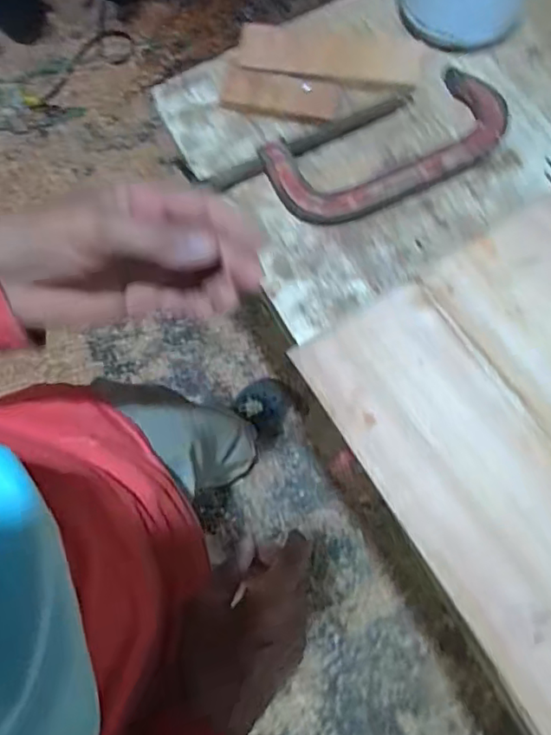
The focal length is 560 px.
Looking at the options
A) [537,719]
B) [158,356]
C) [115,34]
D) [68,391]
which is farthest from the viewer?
[115,34]

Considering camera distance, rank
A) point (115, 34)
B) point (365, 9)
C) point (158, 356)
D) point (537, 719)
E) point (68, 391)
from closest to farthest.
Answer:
1. point (537, 719)
2. point (68, 391)
3. point (365, 9)
4. point (158, 356)
5. point (115, 34)

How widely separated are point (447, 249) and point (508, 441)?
8.50 inches

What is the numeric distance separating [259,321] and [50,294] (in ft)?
3.783

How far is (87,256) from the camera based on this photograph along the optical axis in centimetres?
31.3

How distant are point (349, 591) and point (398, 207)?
98.9 cm

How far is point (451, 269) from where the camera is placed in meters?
0.590

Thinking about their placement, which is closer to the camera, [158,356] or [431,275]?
[431,275]

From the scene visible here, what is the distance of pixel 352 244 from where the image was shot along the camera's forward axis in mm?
622

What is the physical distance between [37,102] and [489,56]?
1617 mm

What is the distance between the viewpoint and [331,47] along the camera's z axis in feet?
2.157

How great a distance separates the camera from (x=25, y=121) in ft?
5.787

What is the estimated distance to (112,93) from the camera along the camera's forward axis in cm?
179.8

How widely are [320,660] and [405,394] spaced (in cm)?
97.5

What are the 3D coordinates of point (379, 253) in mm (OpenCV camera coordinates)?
(117, -129, 615)

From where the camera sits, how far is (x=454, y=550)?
1.712 ft

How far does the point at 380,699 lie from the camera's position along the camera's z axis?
1277 millimetres

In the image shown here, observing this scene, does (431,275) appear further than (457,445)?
Yes

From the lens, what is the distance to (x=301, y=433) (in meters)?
1.418

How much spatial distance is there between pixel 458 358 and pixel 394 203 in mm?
199

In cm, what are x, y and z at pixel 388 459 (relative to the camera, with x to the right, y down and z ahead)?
(10.9, 8.7, 54.2)

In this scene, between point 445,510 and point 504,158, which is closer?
point 445,510

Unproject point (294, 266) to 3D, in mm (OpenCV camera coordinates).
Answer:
(22, -114, 621)
